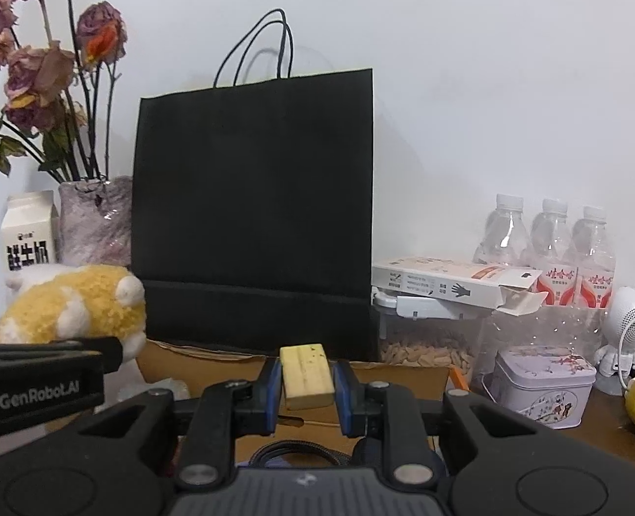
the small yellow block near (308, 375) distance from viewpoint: 14 cm
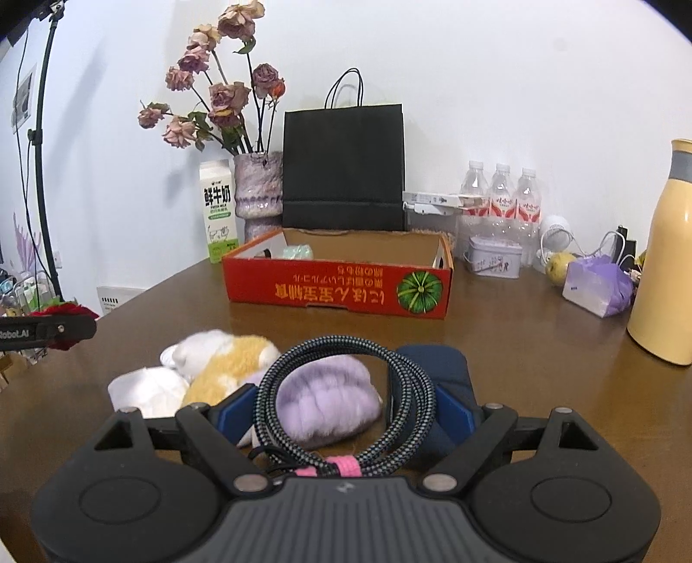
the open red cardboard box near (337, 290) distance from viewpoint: 43 cm
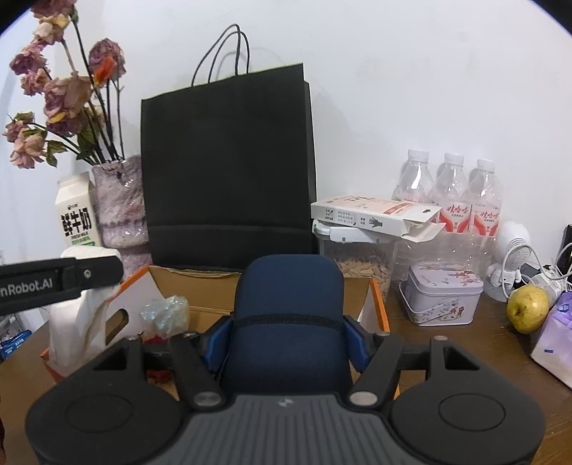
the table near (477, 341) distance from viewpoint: 28 cm
